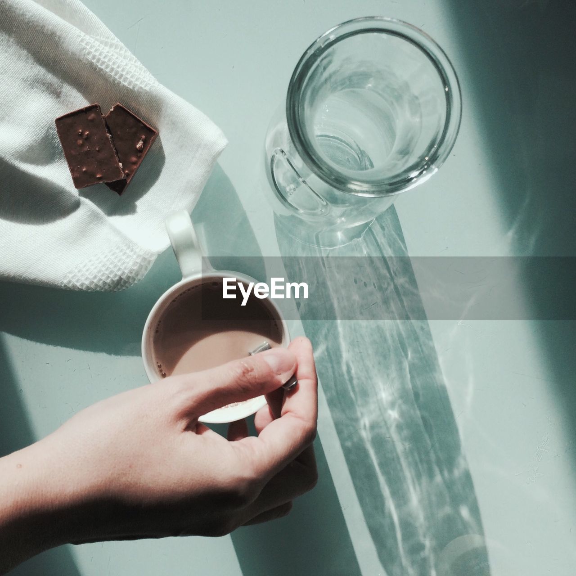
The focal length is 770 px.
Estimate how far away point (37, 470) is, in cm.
35.5
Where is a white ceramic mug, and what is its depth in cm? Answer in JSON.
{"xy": [190, 279], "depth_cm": 41.5}
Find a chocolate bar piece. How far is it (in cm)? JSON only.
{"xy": [129, 141], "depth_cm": 43.3}
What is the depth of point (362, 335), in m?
0.465
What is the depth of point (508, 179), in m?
0.470
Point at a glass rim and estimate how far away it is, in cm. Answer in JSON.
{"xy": [441, 140], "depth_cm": 36.7}
